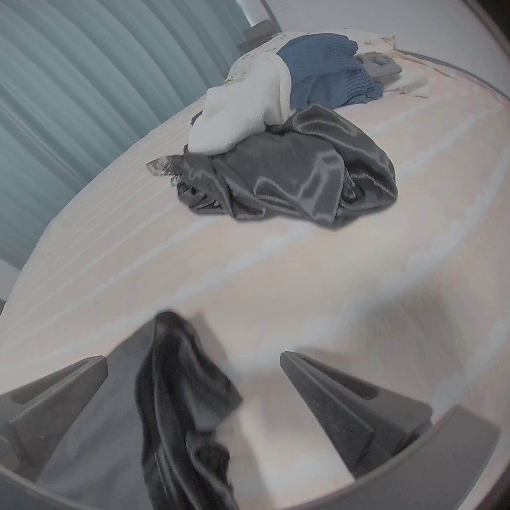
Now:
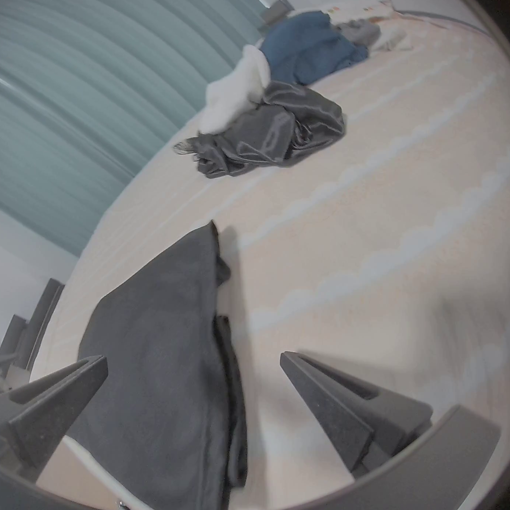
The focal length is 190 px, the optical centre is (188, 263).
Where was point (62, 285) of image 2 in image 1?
[2, 301]
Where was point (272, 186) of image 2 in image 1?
[311, 256]
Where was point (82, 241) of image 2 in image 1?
[24, 253]
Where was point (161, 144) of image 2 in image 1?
[118, 152]
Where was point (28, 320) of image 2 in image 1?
out of view
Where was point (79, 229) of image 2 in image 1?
[21, 239]
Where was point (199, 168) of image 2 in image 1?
[181, 197]
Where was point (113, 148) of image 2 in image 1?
[66, 152]
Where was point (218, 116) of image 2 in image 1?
[219, 132]
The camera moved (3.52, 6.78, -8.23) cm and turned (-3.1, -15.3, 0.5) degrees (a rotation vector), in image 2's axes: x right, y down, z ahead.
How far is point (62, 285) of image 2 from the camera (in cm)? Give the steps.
Same point in image 1: (2, 301)
Lens distortion: too large to triangulate
Depth ≈ 227.0 cm
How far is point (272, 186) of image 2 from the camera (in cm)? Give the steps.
Same point in image 1: (311, 256)
Lens distortion: too large to triangulate
Depth ≈ 17.9 cm
